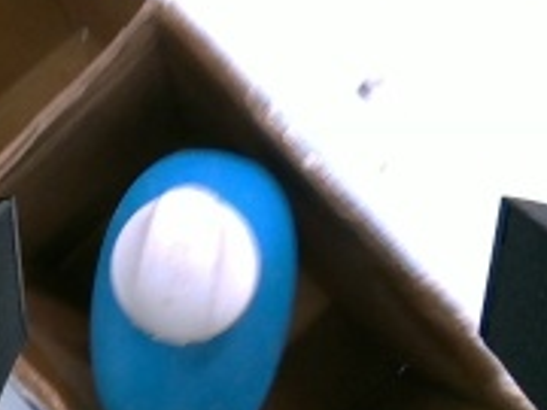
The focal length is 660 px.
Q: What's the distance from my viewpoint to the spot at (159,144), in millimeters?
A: 290 millimeters
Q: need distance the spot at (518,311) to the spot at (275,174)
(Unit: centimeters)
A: 12.4 centimeters
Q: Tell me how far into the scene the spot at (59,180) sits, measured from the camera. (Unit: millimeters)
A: 224 millimeters
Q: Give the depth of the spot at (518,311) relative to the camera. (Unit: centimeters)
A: 10.1 centimeters
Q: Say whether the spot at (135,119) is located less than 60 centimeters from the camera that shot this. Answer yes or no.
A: Yes
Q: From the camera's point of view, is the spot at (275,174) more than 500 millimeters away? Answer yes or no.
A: No
